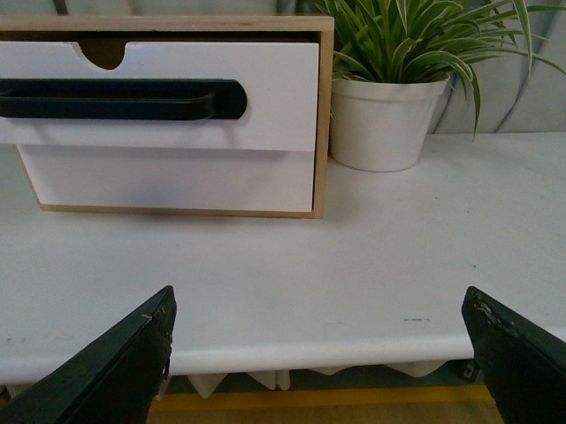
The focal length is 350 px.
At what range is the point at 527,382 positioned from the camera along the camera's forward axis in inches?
3.03

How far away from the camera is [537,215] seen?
431 millimetres

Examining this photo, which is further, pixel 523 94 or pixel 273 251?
pixel 523 94

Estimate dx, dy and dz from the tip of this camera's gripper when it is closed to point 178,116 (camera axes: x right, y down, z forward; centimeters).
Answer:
(-8.2, -9.4, 14.8)

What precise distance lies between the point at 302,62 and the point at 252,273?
190mm

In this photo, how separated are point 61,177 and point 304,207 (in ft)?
0.923

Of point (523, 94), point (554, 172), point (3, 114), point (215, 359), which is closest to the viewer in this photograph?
point (215, 359)

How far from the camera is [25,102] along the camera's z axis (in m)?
0.274

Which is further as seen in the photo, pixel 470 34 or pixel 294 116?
pixel 470 34

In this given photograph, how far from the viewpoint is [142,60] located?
0.263 m

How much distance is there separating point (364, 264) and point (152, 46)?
0.862ft

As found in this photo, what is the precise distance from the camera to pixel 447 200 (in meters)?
0.464

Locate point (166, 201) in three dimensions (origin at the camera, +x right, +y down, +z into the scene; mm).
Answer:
(-136, -17, 410)

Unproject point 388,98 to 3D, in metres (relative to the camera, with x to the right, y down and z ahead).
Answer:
(0.137, -0.153, 0.456)

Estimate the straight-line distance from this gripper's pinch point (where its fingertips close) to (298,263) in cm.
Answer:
24.8

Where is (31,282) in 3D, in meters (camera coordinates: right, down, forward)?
(-0.233, 0.061, 0.323)

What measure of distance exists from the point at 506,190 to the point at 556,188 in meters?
0.075

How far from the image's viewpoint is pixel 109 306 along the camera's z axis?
0.298 m

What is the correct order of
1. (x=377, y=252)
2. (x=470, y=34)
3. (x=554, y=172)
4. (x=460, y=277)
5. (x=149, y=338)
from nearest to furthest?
(x=149, y=338)
(x=460, y=277)
(x=377, y=252)
(x=470, y=34)
(x=554, y=172)

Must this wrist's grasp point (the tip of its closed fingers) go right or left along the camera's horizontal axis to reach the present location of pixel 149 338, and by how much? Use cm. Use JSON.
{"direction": "left", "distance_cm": 4.0}

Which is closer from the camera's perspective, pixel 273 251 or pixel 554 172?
pixel 273 251

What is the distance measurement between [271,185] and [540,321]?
0.907 ft

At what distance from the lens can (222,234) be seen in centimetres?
38.8

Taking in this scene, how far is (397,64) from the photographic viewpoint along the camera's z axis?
0.439 metres

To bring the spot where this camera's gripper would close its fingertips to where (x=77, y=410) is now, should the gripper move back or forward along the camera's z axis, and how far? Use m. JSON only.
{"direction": "back", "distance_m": 0.040}

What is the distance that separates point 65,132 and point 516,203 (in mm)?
518

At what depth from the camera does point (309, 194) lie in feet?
1.306
